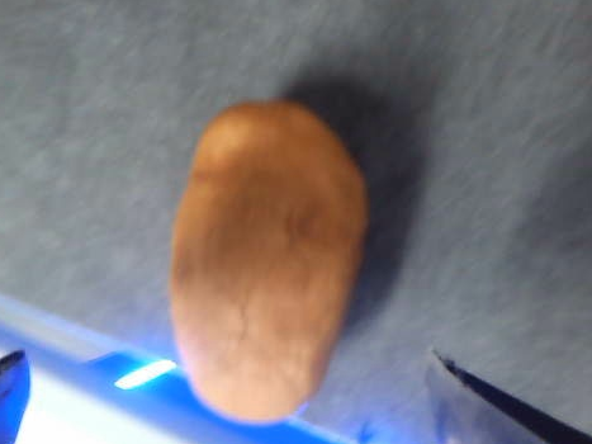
Input: Guess how far the potato is from the lens.
Output: 15.4 cm
Input: Before the grasp: does the potato fit within a 8 cm grip aperture?
Output: Yes
Input: Roughly how long would you say the potato is?
Output: 9.2 cm
